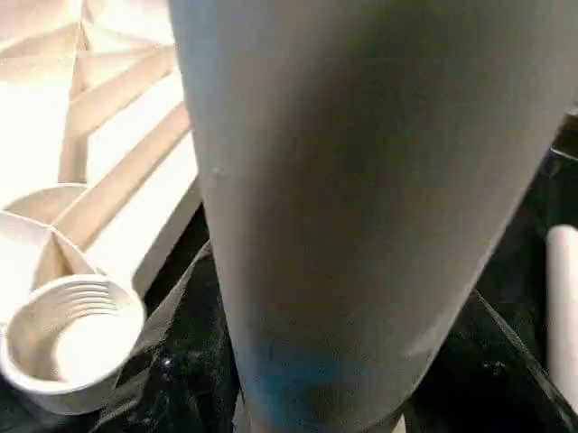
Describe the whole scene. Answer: A large, smooth grey object that narrows towards the bottom fills the middle of the view. To the left is a pale plastic piece with raised ribs and a round, open, ridged socket. Shiny black material lies behind them, and part of a pale rod-like object shows at the right edge.
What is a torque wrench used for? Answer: It is used to tighten a bolt or nut to a set amount of turning force.
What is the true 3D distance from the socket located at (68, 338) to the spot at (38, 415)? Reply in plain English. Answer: Looks like 1.3 inches.
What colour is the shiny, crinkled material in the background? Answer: The shiny, crinkled material is black.
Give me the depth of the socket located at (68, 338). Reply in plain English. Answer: Approximately 6.0 inches.
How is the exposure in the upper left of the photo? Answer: Very bright and overexposed
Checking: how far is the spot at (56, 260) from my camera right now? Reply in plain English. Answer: Roughly 6.6 inches from the viewpoint.
